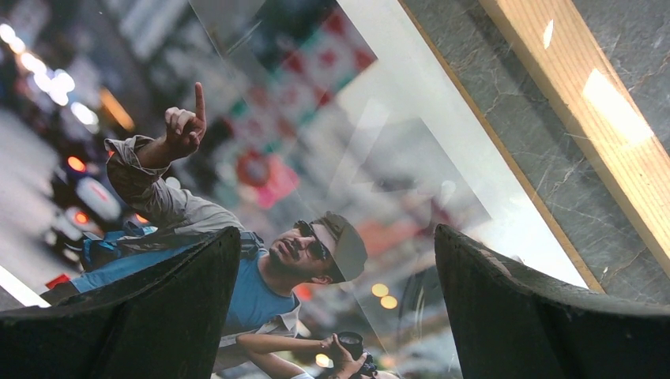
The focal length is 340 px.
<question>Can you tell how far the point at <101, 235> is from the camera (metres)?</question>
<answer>0.194 metres</answer>
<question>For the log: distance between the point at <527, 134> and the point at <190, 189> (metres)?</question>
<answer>0.153 metres</answer>
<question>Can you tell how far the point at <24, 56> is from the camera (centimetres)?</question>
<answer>15.4 centimetres</answer>
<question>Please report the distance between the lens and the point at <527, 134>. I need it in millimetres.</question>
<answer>132 millimetres</answer>
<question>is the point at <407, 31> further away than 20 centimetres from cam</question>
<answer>no</answer>
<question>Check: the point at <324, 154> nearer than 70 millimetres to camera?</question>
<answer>no</answer>
